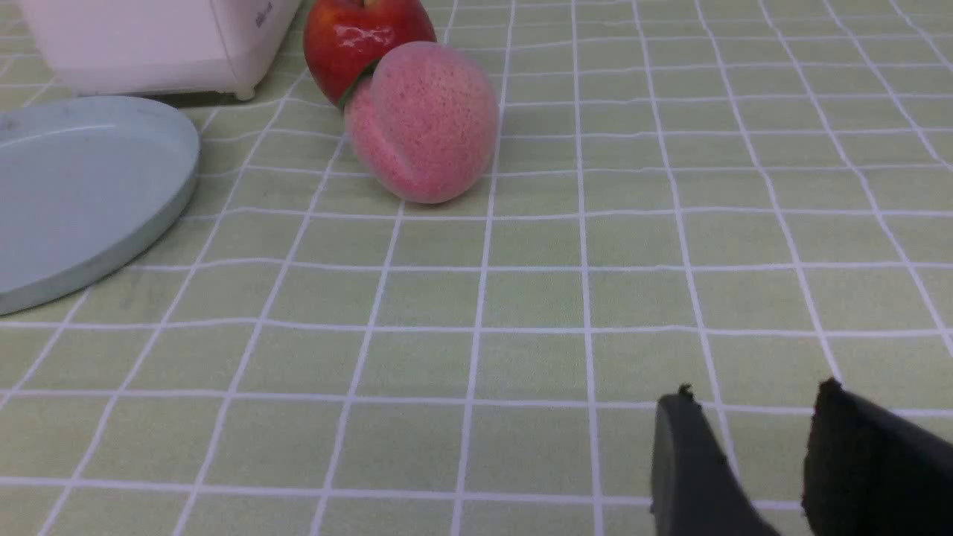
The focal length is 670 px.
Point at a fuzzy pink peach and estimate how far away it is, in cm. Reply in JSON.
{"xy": [421, 112], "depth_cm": 32.4}
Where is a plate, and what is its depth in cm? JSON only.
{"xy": [97, 151], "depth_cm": 41.8}
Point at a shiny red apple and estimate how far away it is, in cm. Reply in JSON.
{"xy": [355, 28], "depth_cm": 38.9}
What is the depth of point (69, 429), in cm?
27.5
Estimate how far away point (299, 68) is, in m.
0.486
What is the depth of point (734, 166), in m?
0.376
